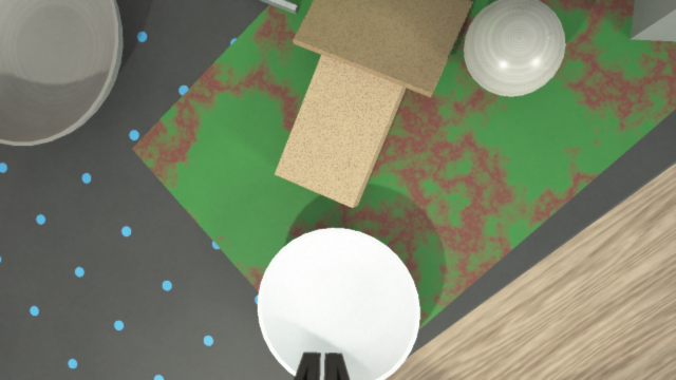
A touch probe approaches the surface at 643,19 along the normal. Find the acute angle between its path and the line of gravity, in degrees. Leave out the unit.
90
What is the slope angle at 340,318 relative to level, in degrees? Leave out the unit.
0
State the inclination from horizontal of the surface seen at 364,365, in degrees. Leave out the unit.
49
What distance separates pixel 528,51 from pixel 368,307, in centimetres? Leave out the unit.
22.4
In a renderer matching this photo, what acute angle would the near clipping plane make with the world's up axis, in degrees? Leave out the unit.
79
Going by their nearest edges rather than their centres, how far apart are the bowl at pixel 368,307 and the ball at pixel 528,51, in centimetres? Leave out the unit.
13.2
